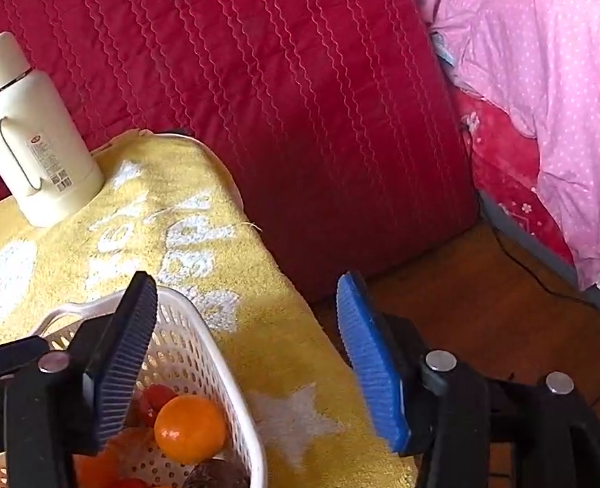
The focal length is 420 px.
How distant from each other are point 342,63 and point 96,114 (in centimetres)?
63.1

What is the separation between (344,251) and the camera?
1172 millimetres

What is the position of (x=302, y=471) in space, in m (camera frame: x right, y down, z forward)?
(0.005, 0.124, 0.205)

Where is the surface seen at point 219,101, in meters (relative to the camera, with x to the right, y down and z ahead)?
(-0.191, -0.342, 0.952)

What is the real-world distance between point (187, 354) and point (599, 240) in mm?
864

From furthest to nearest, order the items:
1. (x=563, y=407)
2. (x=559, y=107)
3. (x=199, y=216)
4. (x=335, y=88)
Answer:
(x=335, y=88)
(x=559, y=107)
(x=199, y=216)
(x=563, y=407)

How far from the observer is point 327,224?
3.705 ft

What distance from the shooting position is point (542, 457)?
0.06 metres

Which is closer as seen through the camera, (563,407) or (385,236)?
(563,407)

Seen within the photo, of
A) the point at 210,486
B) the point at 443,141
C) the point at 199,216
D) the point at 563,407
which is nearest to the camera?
the point at 563,407

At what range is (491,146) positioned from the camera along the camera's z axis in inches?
41.73

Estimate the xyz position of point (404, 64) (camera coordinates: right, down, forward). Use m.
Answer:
(0.294, -0.468, 1.028)

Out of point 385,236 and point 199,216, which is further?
point 385,236

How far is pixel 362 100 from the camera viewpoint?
1032mm

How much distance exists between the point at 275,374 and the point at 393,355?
0.576 feet

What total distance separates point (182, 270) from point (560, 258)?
0.98 m

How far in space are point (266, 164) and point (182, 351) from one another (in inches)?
32.87

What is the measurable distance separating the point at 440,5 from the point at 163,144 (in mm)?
1027

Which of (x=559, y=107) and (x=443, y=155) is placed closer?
(x=559, y=107)

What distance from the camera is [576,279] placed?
2.994 ft

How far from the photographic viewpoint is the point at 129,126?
92.3cm

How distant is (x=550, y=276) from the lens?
1.02 m

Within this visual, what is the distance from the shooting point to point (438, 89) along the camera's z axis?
1.08 metres
